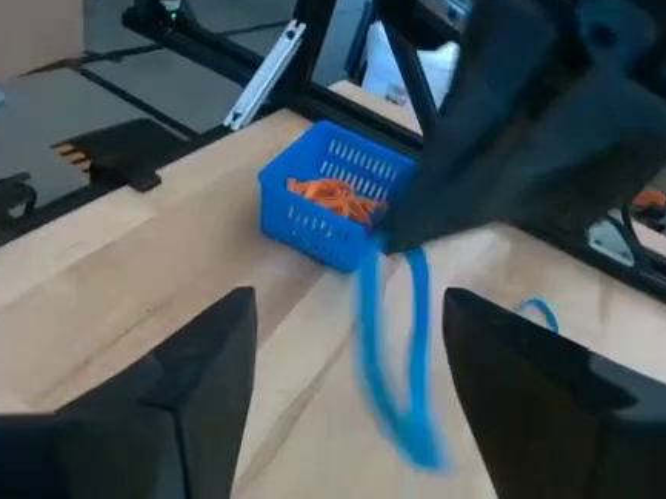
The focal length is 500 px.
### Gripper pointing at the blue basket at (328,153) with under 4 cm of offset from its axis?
No.

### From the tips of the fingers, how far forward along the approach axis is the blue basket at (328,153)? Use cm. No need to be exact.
41 cm.

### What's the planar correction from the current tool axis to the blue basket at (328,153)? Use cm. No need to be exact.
Right 1 cm / down 6 cm.

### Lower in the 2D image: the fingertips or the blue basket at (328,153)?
The fingertips.

